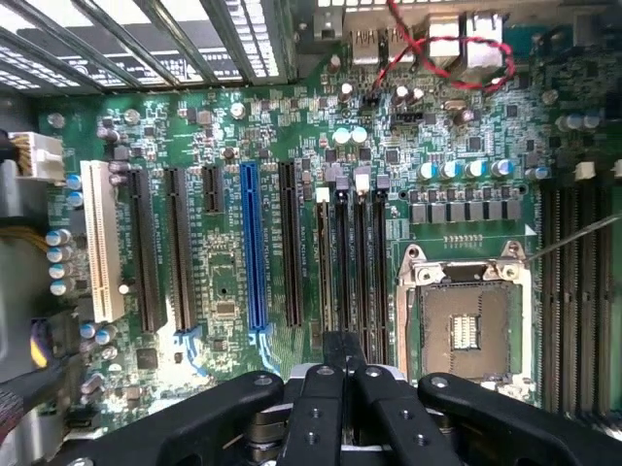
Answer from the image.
**Question:** Next, the distance between the surface at (106, 125) and the surface at (352, 216).
**Answer:** 146 mm

**Question:** Compute the depth difference, the surface at (352, 216) minus the surface at (224, 419).
**Answer:** 124 mm

**Question:** Judging from the image, how far is the surface at (224, 419) from the surface at (204, 193)?
**Answer:** 143 mm

**Question:** Is the surface at (204, 193) or is the surface at (59, 370) the farther one from the camera?
**Answer:** the surface at (204, 193)

**Question:** From this vantage point, how far off is the surface at (532, 175)?
**Answer:** 209 mm

